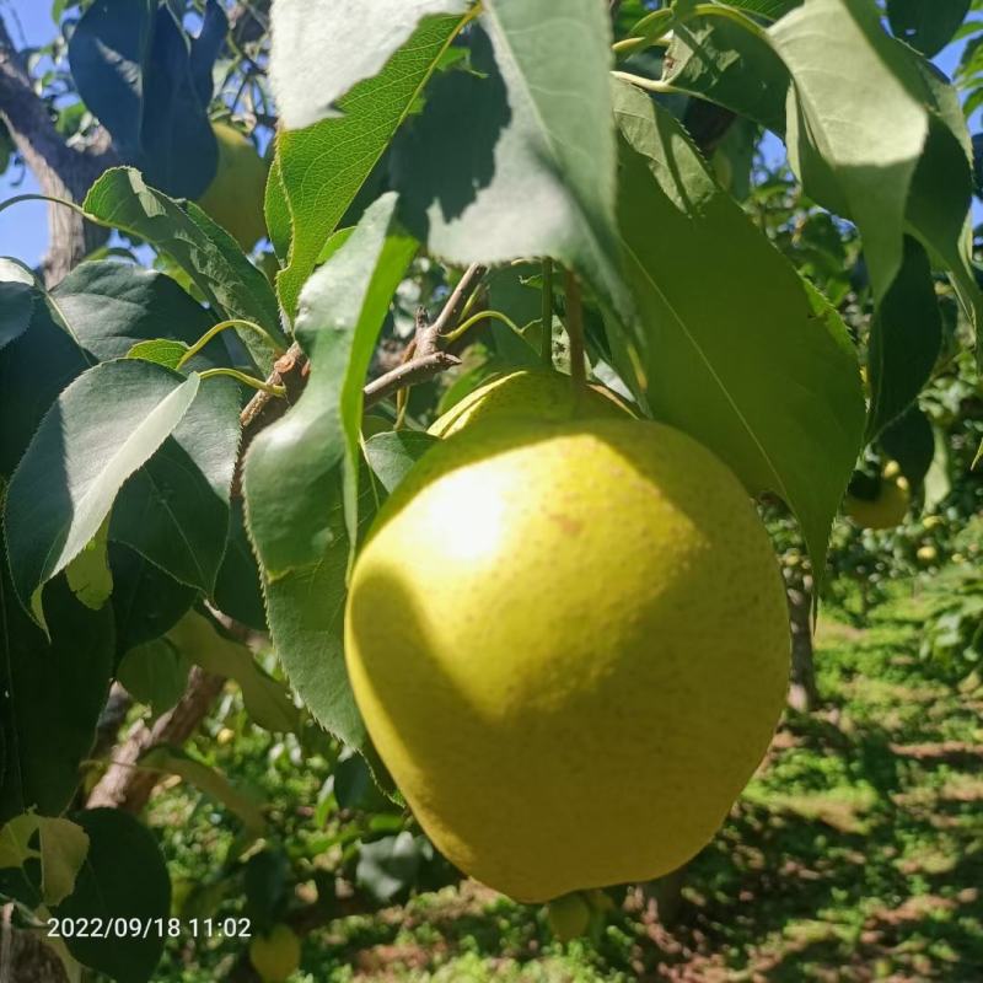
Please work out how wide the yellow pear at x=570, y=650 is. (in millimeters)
About 82 mm.
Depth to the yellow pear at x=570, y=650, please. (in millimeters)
About 274 mm.
